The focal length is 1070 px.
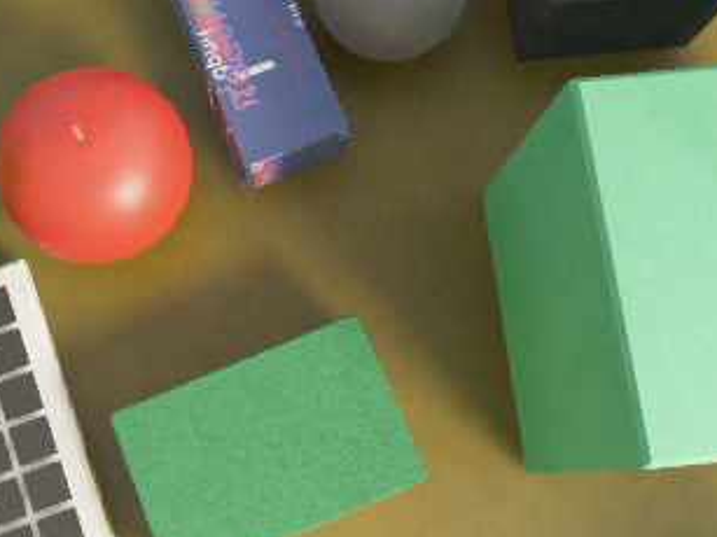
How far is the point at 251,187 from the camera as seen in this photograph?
1.536ft

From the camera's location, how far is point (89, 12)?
48.1 cm

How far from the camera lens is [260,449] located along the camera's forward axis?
1.358 feet

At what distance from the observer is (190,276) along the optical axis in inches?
18.18

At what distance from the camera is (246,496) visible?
0.41 meters
